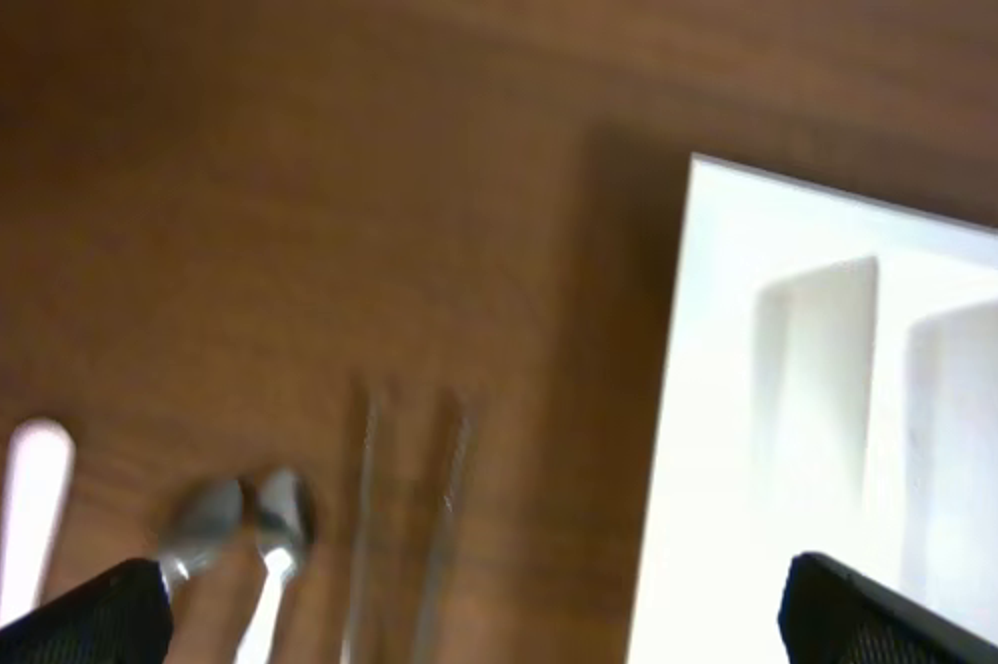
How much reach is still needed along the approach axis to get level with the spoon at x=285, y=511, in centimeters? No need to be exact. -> 15
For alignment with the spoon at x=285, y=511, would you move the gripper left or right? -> left
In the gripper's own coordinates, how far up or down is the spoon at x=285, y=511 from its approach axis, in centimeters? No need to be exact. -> down: 11
